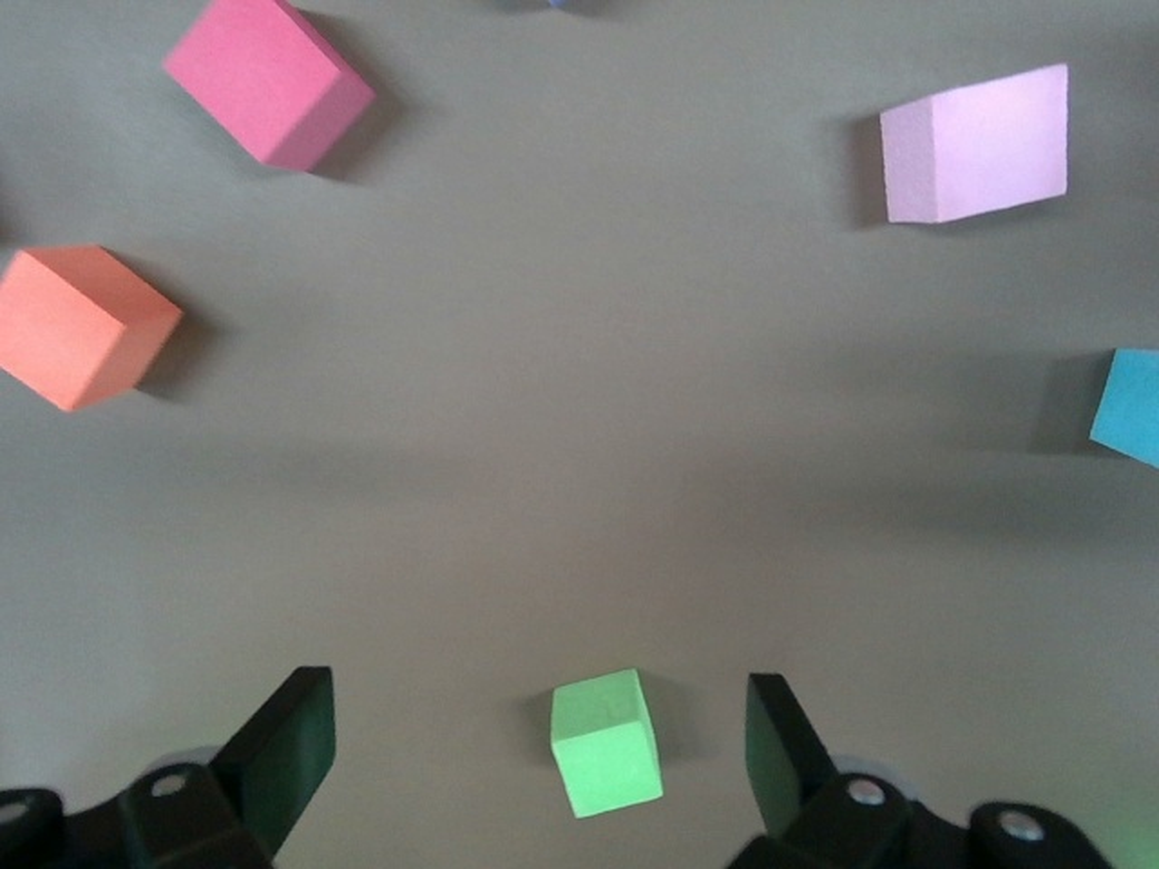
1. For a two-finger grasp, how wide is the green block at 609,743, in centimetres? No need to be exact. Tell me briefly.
For the green block at 609,743, the width is 7 centimetres.
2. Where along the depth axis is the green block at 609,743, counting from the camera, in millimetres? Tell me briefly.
In camera coordinates, the green block at 609,743 has a depth of 439 millimetres.
